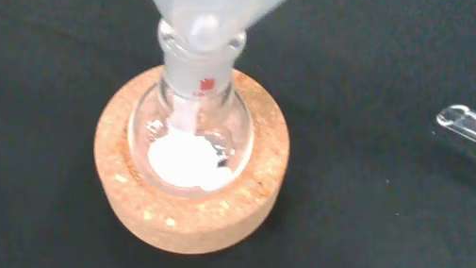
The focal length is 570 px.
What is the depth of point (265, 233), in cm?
24.4
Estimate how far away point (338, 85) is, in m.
0.271
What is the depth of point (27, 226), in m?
0.247
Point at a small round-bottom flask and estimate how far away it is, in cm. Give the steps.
Pixel: (189, 125)
Opposite edges: (138, 102), (251, 121)
Span in the image = √((251 - 138)² + (121 - 102)²) = 115 px
True span ≈ 4.4 cm
Depth = focal length × true span / span in the image = 570 × 4.4 / 115 = 21.8 cm
